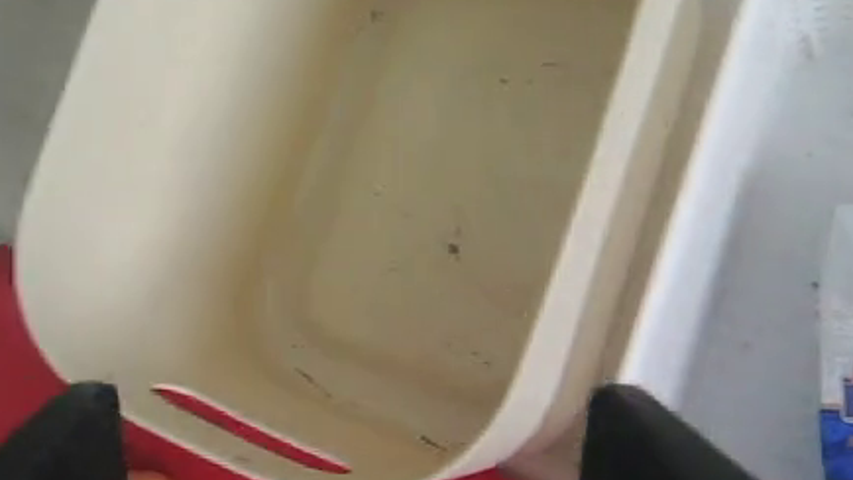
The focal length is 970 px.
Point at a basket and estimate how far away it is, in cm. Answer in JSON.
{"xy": [346, 168], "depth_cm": 43.2}
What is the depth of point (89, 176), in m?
0.338
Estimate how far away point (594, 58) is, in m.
0.398
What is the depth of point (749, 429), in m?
0.344
